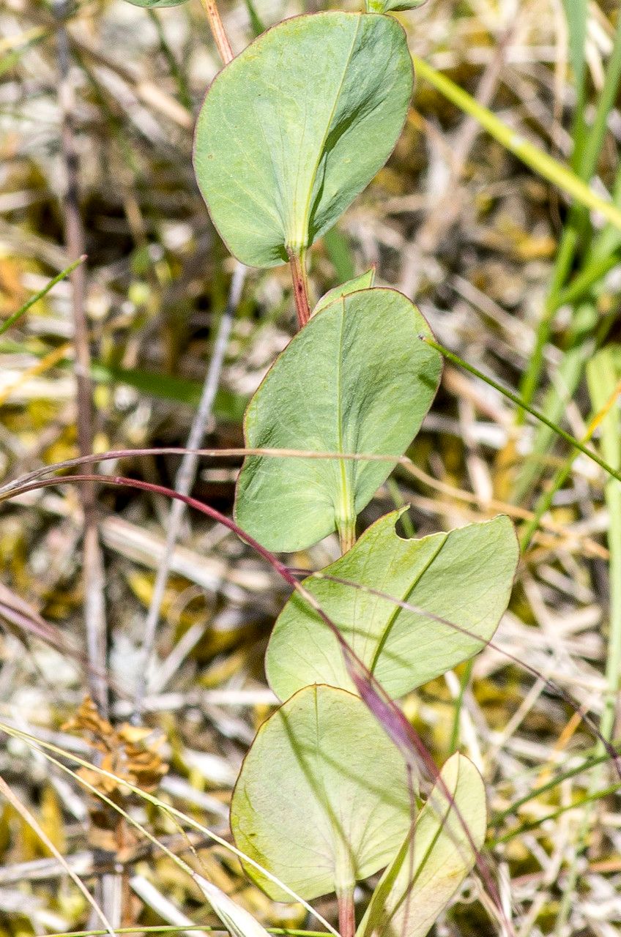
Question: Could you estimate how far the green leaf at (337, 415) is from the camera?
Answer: 10.9 centimeters

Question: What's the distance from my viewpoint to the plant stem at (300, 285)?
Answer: 11.4 centimeters

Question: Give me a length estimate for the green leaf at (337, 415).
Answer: 2.5 centimeters

